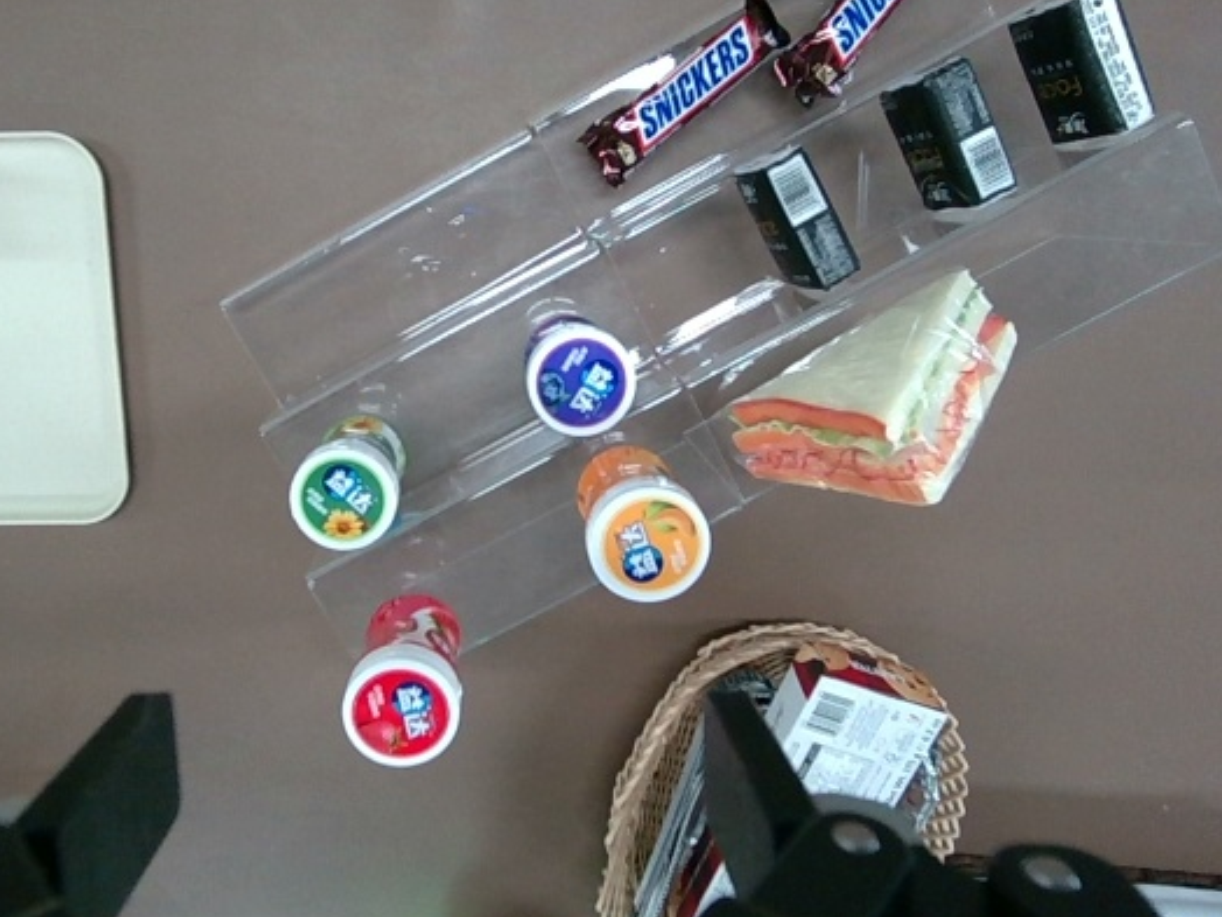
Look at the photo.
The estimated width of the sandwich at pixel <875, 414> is 13.8 centimetres.
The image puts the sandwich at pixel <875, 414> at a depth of 37.5 centimetres.
